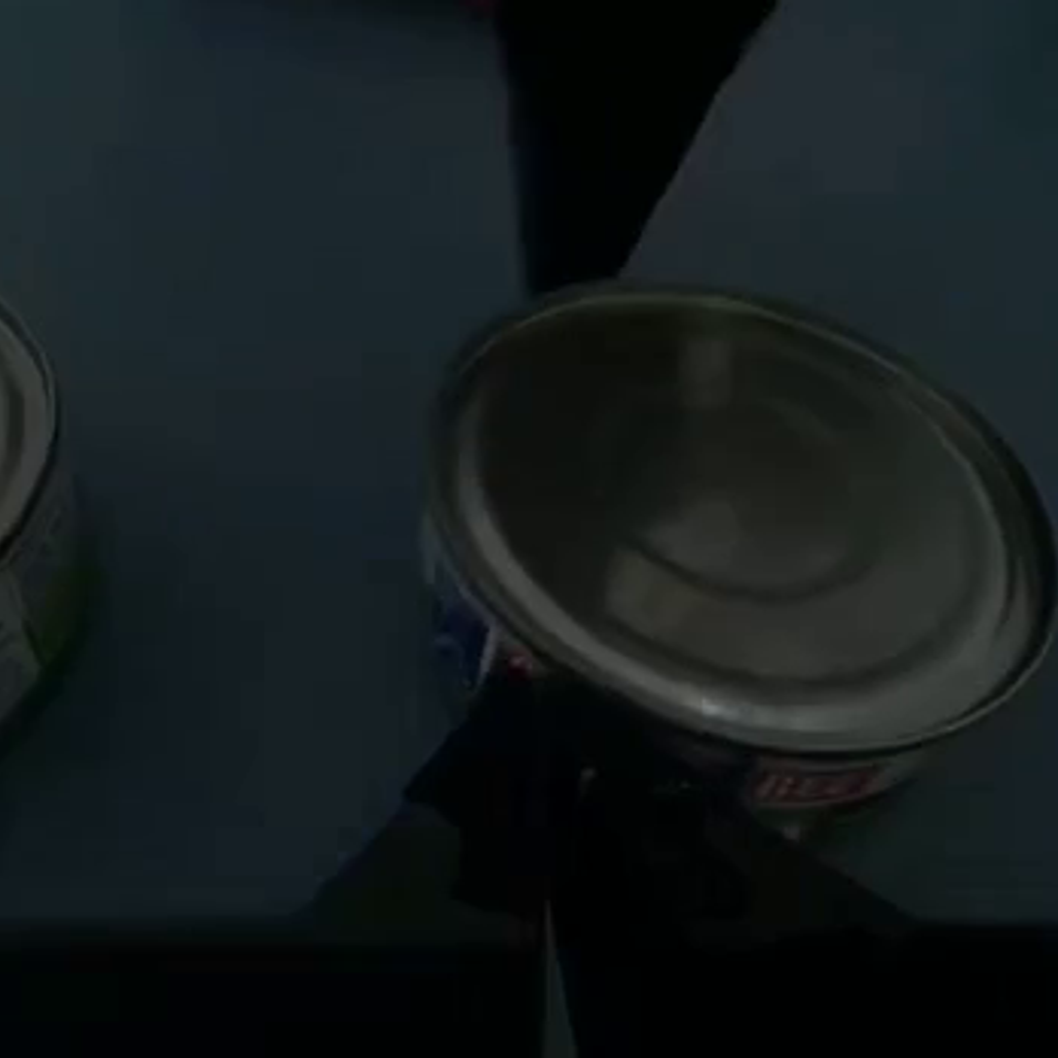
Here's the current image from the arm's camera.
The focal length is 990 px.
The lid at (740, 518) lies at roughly 5.2 inches from the camera.
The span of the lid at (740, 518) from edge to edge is 3.3 inches.
